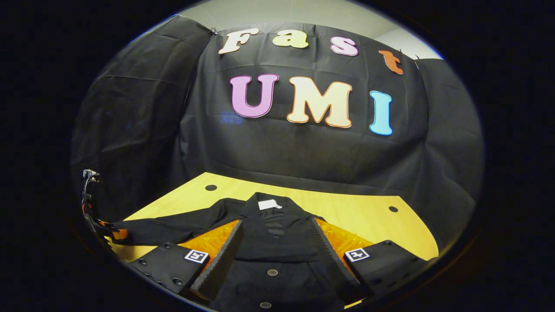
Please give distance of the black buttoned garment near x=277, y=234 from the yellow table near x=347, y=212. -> 0.282 m
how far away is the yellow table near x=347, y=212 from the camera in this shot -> 0.456 m
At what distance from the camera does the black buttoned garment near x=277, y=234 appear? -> 0.341 m
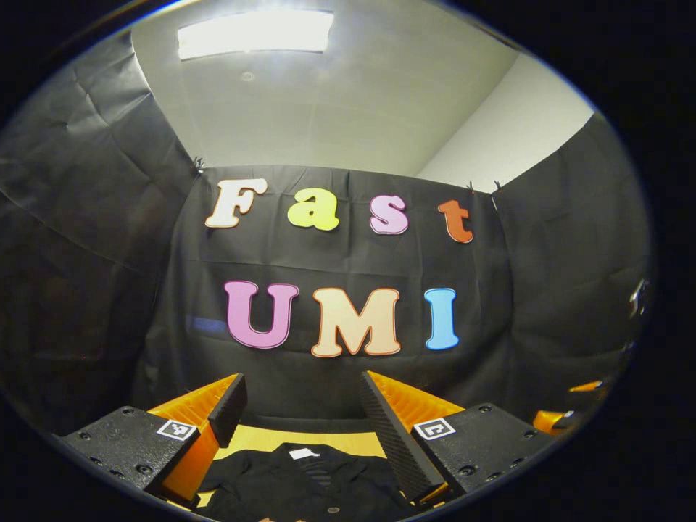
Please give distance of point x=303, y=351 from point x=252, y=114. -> 2.079 m
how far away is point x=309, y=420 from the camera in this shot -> 0.664 m
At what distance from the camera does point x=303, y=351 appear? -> 0.779 m
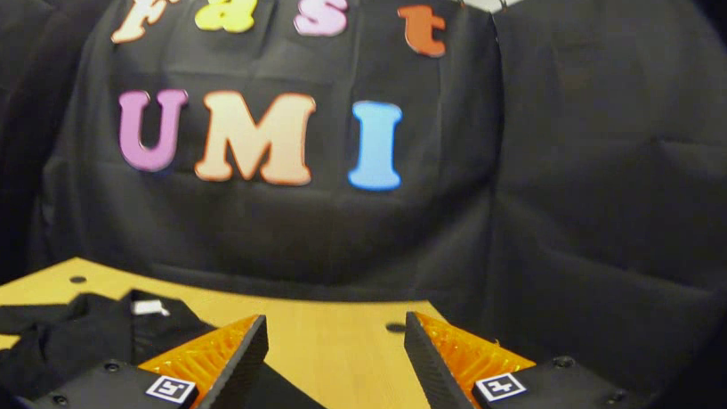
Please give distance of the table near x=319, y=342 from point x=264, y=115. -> 0.746 m
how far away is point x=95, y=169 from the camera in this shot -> 0.737 m
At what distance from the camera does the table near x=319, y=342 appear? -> 0.523 m
